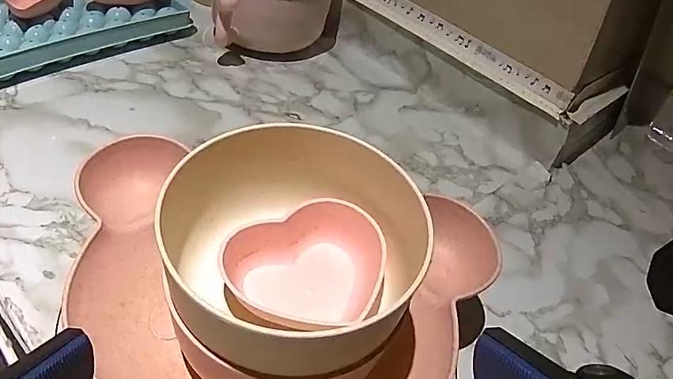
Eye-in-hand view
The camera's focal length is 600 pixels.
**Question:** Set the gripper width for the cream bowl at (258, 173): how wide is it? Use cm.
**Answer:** approx. 11.2 centimeters

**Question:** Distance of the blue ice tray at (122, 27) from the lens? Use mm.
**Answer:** approx. 536 millimeters

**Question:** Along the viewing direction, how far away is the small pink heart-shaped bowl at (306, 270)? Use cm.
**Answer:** approx. 28.2 centimeters

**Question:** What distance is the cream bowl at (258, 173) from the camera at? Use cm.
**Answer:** approx. 28.4 centimeters

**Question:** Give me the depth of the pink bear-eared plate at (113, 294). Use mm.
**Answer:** approx. 297 millimeters

